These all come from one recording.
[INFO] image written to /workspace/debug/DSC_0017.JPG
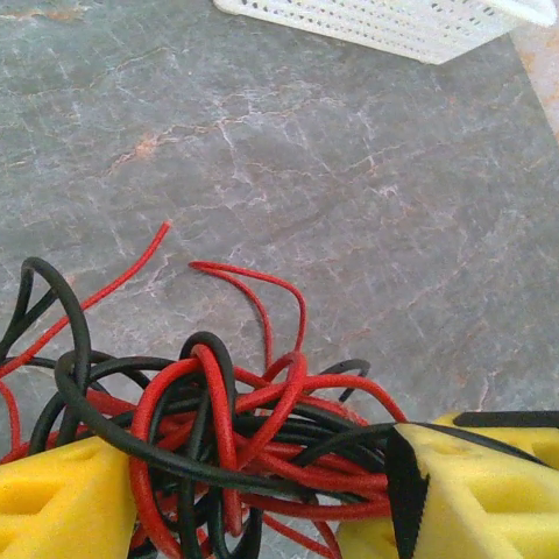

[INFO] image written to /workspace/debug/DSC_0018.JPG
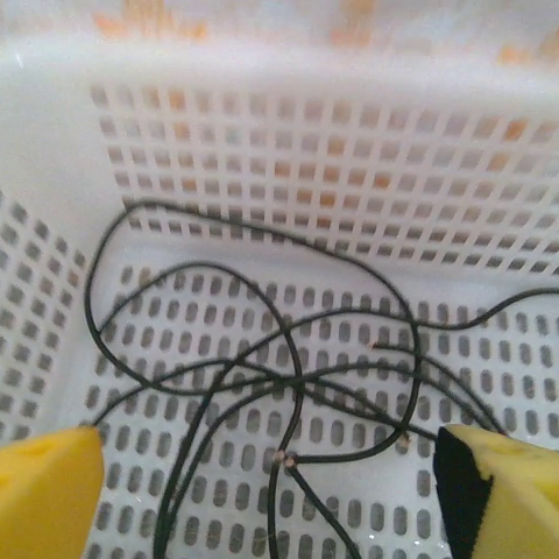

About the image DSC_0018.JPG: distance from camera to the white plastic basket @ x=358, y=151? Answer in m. 0.183 meters
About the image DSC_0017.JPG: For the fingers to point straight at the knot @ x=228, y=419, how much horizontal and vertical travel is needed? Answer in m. 0.007 meters left; 0.008 meters up
